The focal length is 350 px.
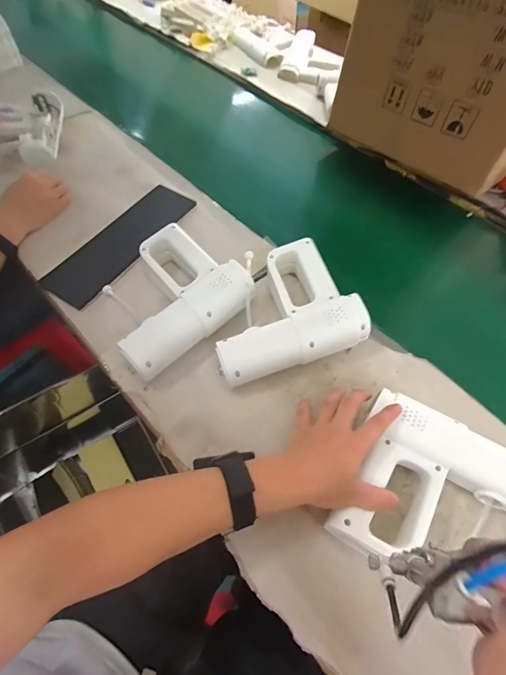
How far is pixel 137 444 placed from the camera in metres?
1.21

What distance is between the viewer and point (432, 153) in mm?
687

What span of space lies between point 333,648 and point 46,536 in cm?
29.7

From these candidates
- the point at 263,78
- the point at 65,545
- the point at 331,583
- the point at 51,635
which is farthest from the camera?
the point at 263,78

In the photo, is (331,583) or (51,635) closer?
(331,583)

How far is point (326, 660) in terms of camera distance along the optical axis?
1.130ft

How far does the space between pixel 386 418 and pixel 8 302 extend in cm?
73.3

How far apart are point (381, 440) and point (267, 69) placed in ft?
3.73

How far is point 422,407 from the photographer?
1.380ft

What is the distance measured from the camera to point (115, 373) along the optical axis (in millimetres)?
491

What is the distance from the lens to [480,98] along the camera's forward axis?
59.4cm

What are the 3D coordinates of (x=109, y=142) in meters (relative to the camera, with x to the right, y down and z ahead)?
(-0.311, -0.421, 0.758)

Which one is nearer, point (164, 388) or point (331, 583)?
point (331, 583)

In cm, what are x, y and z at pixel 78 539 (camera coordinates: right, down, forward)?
(-13.9, 16.1, 28.0)

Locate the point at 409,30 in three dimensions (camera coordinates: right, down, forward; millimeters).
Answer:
(274, -540, 615)

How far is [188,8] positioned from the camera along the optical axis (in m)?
1.28

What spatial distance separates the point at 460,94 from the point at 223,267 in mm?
521

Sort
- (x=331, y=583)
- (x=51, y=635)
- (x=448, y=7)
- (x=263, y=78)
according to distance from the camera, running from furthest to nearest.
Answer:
(x=263, y=78) → (x=448, y=7) → (x=51, y=635) → (x=331, y=583)

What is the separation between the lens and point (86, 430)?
1106mm

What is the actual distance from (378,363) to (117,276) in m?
0.44

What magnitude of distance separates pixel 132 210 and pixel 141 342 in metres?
0.32

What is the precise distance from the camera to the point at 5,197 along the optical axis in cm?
65.7
